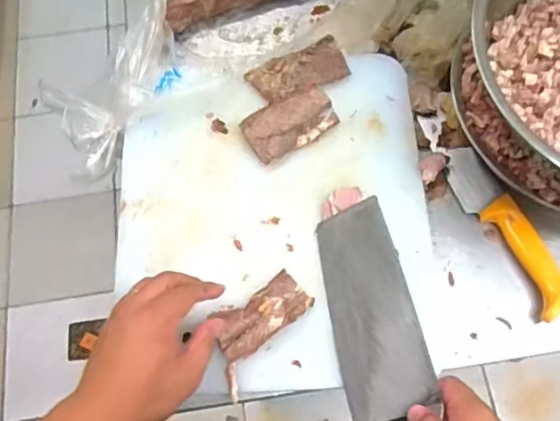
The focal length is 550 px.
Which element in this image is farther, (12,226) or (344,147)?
(12,226)

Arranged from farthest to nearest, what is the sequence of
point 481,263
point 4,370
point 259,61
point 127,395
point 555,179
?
point 4,370 → point 259,61 → point 481,263 → point 555,179 → point 127,395

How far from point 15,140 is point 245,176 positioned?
1.33m

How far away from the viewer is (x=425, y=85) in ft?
2.22

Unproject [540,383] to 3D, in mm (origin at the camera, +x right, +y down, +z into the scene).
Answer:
(638, 424, 1338)

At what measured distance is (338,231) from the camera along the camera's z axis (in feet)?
1.93

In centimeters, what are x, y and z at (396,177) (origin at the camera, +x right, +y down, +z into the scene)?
(13.2, -3.7, 61.9)

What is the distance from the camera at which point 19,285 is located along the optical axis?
5.024ft

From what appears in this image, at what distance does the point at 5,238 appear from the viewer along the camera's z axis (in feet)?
5.16

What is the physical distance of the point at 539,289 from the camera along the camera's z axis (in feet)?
1.89

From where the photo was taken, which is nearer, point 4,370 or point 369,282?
point 369,282

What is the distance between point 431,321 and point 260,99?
322 millimetres

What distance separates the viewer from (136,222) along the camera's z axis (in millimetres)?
617

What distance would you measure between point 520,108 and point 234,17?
40.4 cm

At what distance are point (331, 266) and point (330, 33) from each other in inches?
11.84

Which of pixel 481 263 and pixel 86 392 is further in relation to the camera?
pixel 481 263

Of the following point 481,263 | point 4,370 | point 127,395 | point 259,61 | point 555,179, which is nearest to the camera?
point 127,395

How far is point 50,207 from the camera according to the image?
1590 mm

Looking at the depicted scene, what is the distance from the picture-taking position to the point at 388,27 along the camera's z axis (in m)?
0.70

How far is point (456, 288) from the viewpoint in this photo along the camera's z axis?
0.60 meters

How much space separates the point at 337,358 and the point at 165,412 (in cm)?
18.6

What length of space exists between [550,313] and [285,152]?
0.33 meters

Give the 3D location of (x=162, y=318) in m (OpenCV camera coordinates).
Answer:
(-0.100, 0.092, 0.466)
